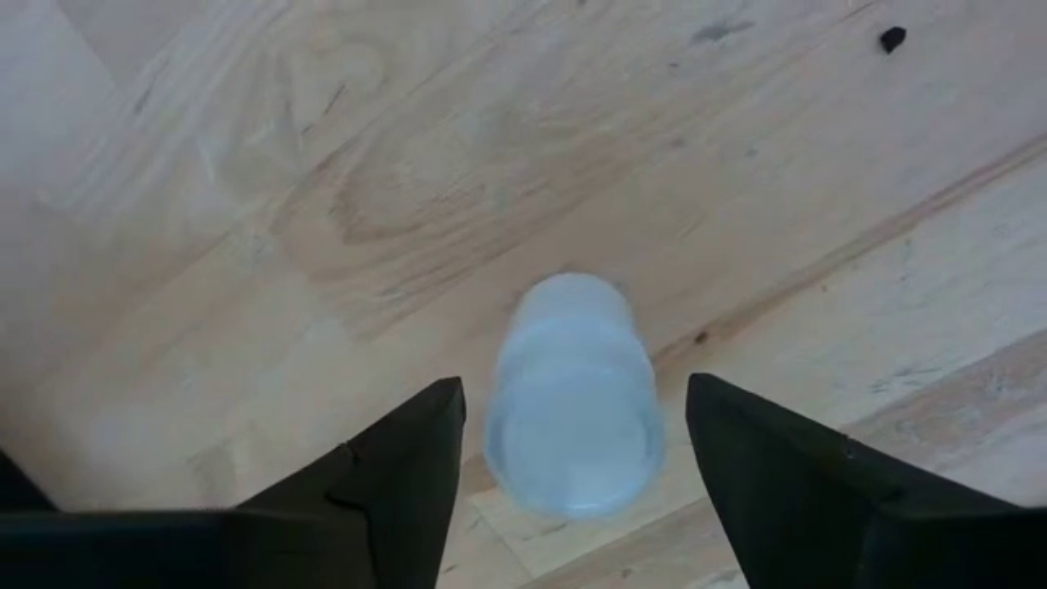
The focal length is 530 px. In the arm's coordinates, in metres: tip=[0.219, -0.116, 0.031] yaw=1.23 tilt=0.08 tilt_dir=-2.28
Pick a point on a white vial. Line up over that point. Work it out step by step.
White vial: at (571, 393)
Spot straight below the gripper: (577, 392)
Gap right in the image ≈ -0.001 m
Gap up in the image ≈ 0.007 m
Image right, in the arm's axes = (cos(yaw), sin(yaw)) = (cos(1.23), sin(1.23)) = (0.334, 0.942)
Image up, in the arm's axes = (-sin(yaw), cos(yaw)) = (-0.942, 0.334)
Move = gap right × image right + gap up × image up = -0.001 × (0.334, 0.942) + 0.007 × (-0.942, 0.334) = (-0.007, 0.001) m
New position = tip + move = (0.219, -0.116) + (-0.007, 0.001) = (0.212, -0.115) m
Distance to move = √((-0.007)² + 0.001²) = 0.007 m
Lined up already (within 0.02 m)? 0.007 < 0.02, so yes
